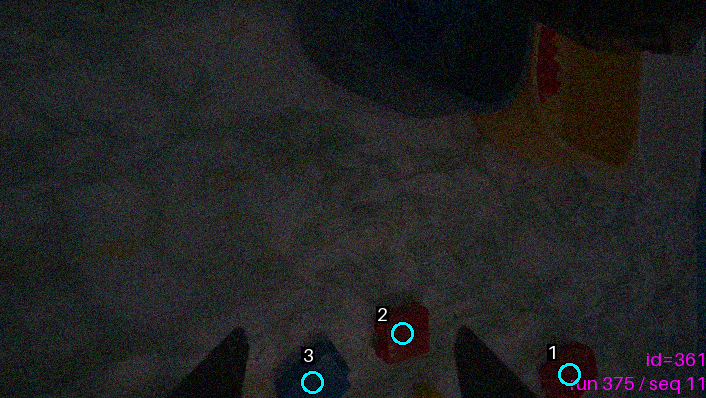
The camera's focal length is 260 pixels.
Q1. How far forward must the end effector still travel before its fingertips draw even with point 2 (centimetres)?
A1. 6.9 cm

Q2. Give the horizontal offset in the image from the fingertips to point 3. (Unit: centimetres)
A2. left 2.3 cm

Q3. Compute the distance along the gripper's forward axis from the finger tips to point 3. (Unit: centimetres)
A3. 3.8 cm

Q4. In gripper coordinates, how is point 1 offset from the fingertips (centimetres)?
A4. right 22.7 cm, down 19.0 cm and forward 9.6 cm

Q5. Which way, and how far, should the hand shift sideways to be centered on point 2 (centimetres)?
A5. right 4.2 cm

